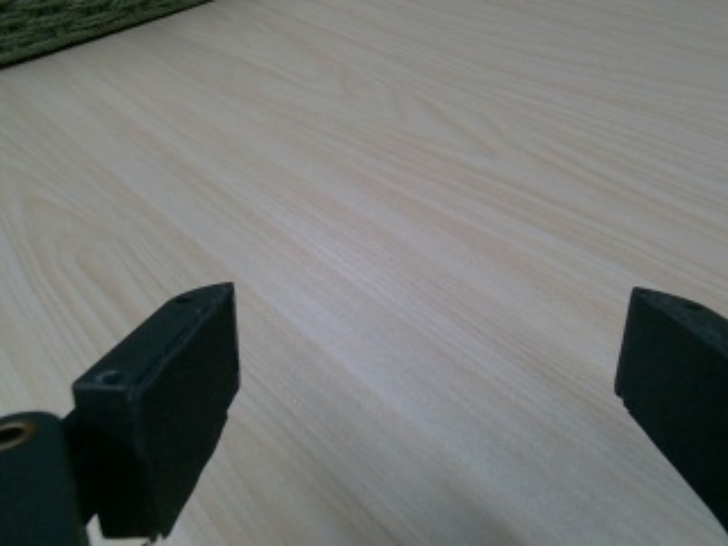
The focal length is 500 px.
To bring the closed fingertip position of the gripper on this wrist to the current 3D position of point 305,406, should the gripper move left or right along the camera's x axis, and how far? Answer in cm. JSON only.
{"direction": "left", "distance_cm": 3.1}

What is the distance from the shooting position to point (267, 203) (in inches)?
8.84

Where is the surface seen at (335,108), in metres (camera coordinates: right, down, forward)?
(-0.016, -0.092, 0.277)

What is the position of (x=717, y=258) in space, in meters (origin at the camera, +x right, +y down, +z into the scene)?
(0.138, -0.006, 0.187)

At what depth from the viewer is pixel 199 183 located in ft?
0.780

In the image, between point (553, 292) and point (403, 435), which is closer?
point (403, 435)

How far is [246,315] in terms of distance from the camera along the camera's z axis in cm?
18.3

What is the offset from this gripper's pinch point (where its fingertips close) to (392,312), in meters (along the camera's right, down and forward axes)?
(-0.002, 0.008, 0.067)

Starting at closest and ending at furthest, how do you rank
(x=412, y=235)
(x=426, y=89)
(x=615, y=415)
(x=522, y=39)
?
(x=615, y=415) < (x=412, y=235) < (x=426, y=89) < (x=522, y=39)

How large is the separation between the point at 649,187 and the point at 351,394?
16.4 centimetres

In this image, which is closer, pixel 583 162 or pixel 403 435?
pixel 403 435

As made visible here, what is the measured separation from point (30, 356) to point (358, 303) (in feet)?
0.385

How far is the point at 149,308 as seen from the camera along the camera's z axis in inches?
7.42

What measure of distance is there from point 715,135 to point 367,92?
0.602ft

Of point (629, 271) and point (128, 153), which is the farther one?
point (128, 153)

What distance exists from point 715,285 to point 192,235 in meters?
0.208

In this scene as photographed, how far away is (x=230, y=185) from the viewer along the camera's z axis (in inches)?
9.26

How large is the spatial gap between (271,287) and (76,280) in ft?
0.264

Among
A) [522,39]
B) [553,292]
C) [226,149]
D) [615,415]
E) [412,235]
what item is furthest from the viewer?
[522,39]

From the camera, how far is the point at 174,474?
0.072 meters

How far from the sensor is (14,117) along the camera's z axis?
292mm

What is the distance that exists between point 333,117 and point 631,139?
0.154 metres

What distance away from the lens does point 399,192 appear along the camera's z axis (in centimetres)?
22.5

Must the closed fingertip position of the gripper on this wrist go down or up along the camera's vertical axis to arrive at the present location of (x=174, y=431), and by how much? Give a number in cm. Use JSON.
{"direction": "down", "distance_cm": 1.6}

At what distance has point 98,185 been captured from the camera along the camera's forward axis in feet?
0.794

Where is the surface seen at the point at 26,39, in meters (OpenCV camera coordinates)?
(-0.224, -0.155, 0.333)

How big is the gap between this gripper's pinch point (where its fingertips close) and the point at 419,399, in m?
0.056
